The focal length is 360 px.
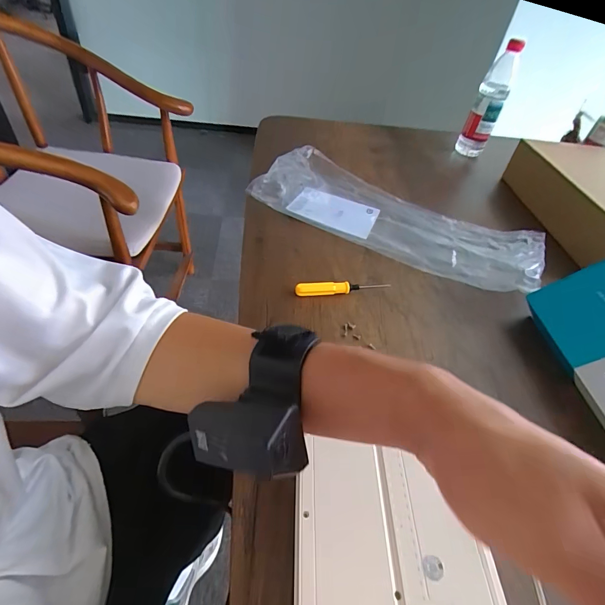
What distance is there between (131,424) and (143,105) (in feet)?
7.277

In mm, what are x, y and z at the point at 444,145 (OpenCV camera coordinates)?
(337, -374, 856)

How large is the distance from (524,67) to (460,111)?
0.177 metres

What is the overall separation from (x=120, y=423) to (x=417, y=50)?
0.753 m

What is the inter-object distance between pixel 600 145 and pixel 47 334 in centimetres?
102.1

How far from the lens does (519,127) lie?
0.848 m

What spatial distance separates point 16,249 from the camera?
22.4cm

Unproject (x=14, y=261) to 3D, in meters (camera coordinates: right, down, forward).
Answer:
(-0.172, -0.024, 0.216)

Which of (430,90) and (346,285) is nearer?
(346,285)

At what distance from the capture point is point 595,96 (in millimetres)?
800

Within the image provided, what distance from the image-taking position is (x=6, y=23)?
3.140ft

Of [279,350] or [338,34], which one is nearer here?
[279,350]

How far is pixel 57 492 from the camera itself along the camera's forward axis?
0.384 m

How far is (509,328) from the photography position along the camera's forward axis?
0.475m

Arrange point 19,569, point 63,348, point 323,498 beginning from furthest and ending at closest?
point 19,569, point 323,498, point 63,348

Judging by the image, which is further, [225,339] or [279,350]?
[225,339]

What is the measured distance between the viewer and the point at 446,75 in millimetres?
744

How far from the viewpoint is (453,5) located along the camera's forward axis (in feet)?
1.904

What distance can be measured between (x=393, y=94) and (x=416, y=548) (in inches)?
32.06

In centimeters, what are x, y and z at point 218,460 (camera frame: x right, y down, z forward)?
(-4.4, 8.2, 18.8)

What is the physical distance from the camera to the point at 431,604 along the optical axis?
0.746ft

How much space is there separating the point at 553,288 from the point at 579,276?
2.9cm

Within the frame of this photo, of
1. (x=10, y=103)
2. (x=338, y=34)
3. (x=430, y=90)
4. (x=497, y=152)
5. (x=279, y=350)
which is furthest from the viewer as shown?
(x=10, y=103)
